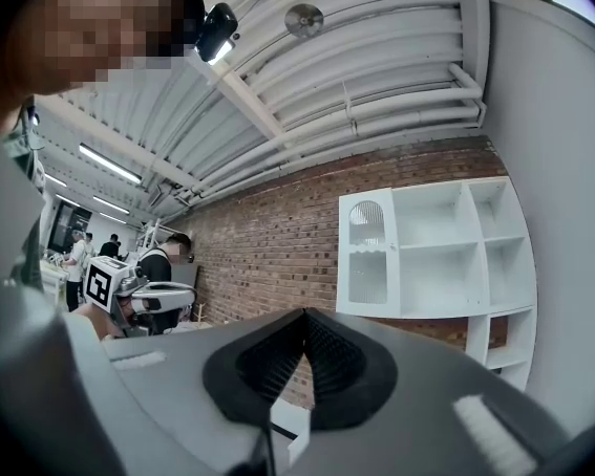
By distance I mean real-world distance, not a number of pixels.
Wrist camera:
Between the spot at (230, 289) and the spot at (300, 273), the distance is 91 centimetres.
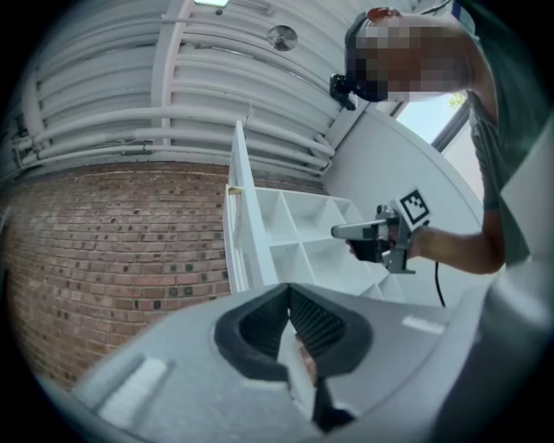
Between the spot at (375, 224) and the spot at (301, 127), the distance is 155 centimetres.
